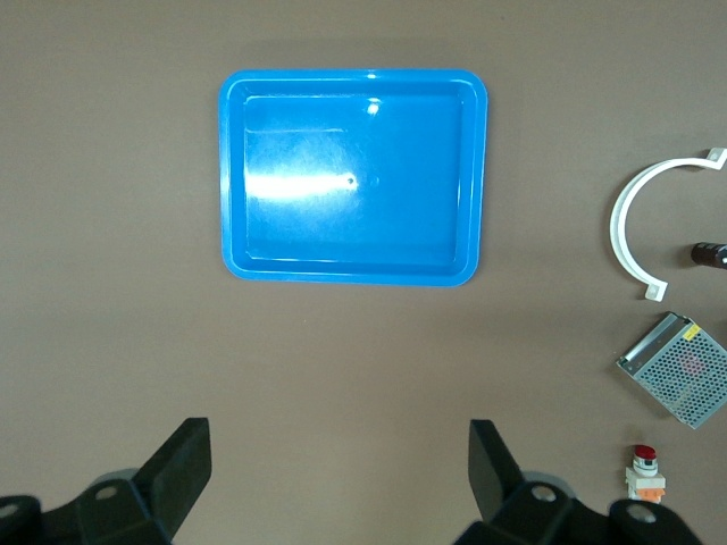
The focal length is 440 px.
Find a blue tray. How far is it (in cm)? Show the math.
Pixel: (352, 77)
Endpoints: (220, 178), (483, 178)
Size in the image = 483 - 220 = 263 px
Actual size ≈ 33.5 cm
Distance = focal length × actual size / size in the image = 440 × 33.5 / 263 = 56.0 cm
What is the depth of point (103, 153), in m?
0.60
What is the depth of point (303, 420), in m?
0.63
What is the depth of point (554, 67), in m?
0.54
